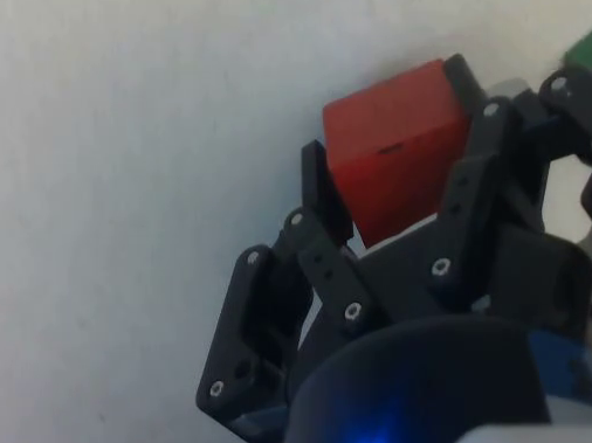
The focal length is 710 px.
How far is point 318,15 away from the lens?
0.949 ft

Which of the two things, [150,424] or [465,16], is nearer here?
[465,16]

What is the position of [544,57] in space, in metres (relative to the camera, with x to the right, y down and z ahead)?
(0.106, -0.070, 0.304)

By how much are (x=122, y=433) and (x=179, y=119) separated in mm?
205

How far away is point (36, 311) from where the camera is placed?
0.37 meters

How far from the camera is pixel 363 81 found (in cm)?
30.6

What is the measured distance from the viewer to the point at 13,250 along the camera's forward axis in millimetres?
345

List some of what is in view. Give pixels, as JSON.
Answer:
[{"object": "red block", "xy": [394, 149]}]

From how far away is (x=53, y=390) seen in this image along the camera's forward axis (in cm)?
39.7

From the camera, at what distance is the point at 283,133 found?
1.041 feet

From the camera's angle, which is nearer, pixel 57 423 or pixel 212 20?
pixel 212 20

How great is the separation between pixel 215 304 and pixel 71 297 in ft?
0.24

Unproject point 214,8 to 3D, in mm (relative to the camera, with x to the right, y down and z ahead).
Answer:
(-32, -85, 286)

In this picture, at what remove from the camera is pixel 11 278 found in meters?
0.35

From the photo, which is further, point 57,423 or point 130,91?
point 57,423

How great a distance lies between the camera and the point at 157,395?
0.40 meters

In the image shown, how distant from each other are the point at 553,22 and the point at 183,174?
17.2 cm

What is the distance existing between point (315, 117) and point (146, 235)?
10.1cm
